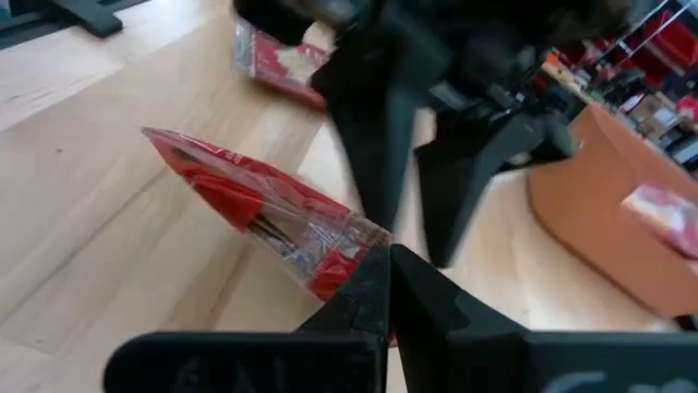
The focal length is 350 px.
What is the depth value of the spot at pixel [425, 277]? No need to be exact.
Estimated at 8 cm.
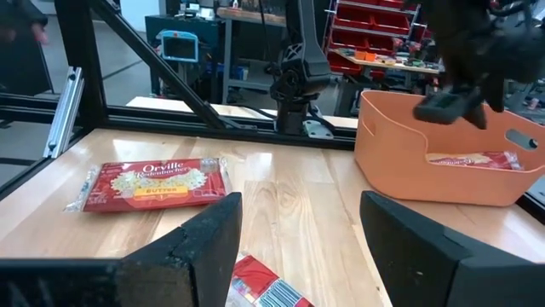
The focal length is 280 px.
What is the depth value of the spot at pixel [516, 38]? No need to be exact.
Estimated at 29 cm.
